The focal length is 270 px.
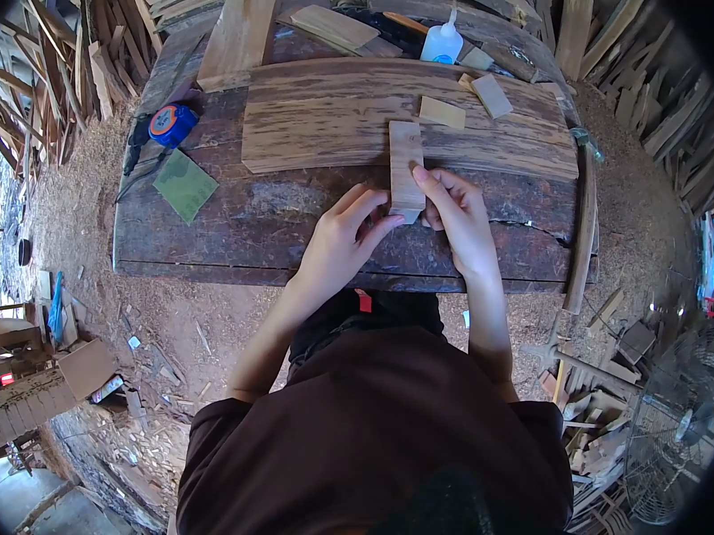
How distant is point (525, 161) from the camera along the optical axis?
28.5cm

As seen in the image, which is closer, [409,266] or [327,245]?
[327,245]

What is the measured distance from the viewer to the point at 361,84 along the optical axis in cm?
27.2

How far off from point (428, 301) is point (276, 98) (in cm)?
47.3

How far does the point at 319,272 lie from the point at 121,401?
1893mm

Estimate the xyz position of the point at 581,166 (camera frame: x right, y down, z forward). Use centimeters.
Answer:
(38.4, -17.1, 32.1)

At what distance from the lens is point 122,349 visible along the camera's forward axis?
3.670 feet

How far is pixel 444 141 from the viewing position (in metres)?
0.28

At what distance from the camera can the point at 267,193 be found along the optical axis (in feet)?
1.05

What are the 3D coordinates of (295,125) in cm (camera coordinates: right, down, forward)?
(-6.6, -15.8, 26.9)

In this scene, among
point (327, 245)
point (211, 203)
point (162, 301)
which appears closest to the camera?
point (327, 245)

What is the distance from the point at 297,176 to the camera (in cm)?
31.4

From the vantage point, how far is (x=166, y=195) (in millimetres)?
303

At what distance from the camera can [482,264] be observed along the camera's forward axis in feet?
0.83

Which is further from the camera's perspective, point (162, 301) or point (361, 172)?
point (162, 301)

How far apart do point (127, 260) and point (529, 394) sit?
186.2cm

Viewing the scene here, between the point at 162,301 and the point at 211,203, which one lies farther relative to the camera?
the point at 162,301

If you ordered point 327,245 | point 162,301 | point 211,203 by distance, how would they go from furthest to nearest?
1. point 162,301
2. point 211,203
3. point 327,245

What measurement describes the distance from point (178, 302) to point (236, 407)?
3.740 feet

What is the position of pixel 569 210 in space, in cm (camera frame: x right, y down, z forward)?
(34.3, -9.2, 33.3)

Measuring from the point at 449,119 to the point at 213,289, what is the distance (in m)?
1.23

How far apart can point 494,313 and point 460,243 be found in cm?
10.4

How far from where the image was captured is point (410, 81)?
0.902ft
